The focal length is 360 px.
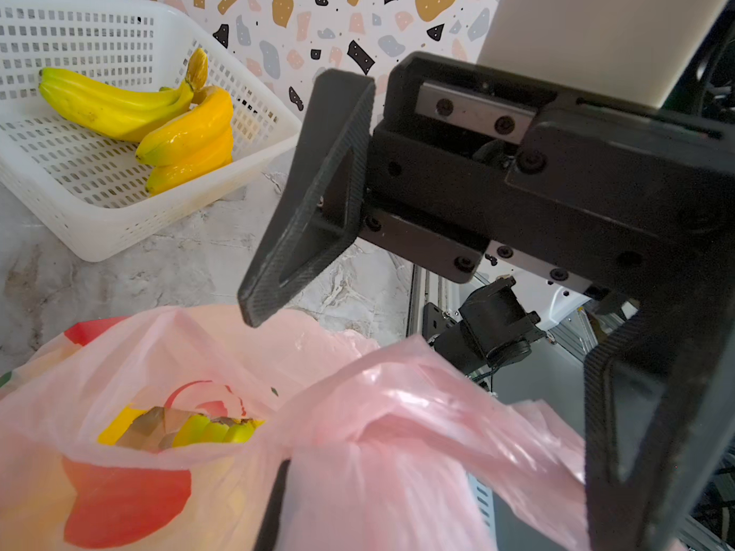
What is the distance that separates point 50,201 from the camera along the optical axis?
20.6 cm

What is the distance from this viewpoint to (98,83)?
36.1 cm

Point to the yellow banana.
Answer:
(186,429)

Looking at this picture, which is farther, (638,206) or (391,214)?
(391,214)

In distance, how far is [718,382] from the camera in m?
0.084

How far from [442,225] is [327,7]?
0.611 m

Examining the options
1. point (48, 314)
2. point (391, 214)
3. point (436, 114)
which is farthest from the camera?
point (48, 314)

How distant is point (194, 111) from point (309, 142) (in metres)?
0.322

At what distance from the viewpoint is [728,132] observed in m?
0.109

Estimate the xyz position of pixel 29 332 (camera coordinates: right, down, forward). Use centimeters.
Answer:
(-26.4, 4.2, 23.7)

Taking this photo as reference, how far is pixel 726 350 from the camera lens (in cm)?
8.6

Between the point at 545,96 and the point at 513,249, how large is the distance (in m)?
0.050

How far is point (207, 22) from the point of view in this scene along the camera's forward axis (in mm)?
613

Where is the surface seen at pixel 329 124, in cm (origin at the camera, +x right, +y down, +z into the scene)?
(-1.3, -4.5, 11.2)

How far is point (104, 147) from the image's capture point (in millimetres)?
372

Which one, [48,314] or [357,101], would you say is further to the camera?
[48,314]

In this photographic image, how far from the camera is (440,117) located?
0.130 meters

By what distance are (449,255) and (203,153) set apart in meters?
0.325
